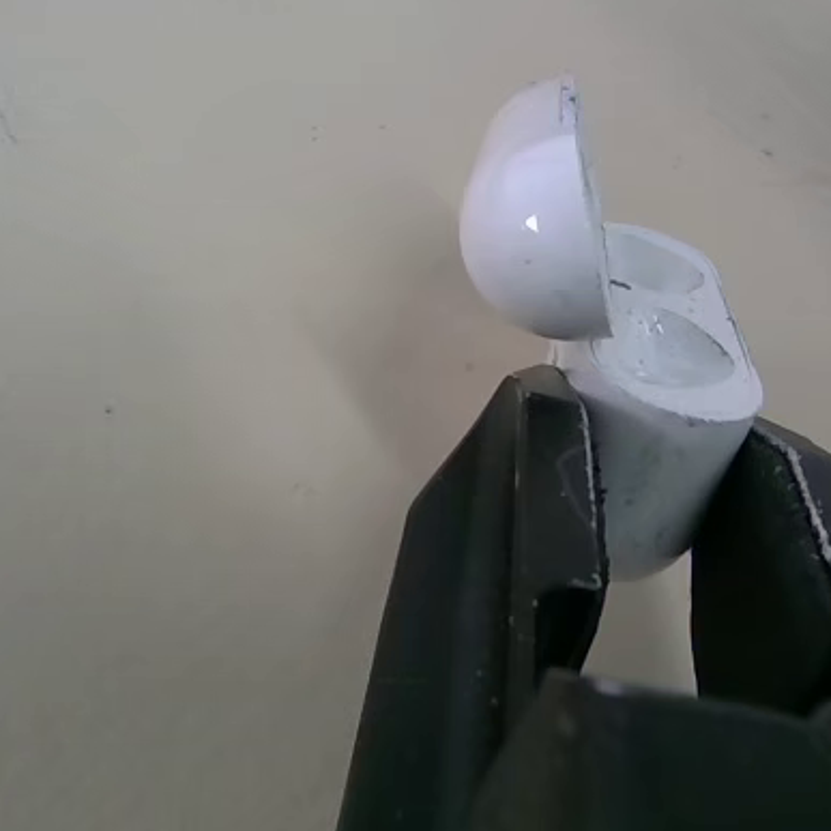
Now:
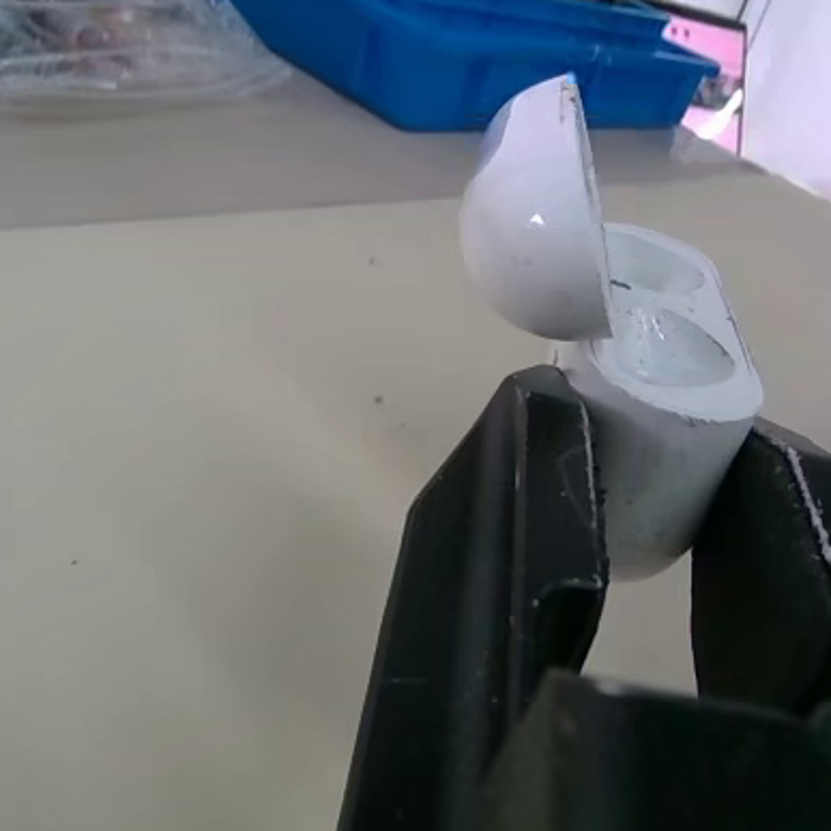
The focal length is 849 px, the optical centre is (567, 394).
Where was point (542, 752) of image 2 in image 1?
on the gripper
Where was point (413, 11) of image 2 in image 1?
out of view
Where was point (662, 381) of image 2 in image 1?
moved
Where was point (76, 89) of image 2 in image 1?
out of view
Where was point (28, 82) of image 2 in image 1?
out of view
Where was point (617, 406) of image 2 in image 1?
moved
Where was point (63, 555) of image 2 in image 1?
out of view
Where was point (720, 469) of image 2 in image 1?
on the gripper
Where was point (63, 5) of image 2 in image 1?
out of view
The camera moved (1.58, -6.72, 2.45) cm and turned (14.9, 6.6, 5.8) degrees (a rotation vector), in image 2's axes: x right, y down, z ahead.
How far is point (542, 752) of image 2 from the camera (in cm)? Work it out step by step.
Same point in image 1: it moves with the camera, so can't triangulate
Depth ≈ 4.8 cm
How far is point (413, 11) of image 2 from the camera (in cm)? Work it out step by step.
Same point in image 1: out of view, so can't triangulate
Depth ≈ 40.6 cm
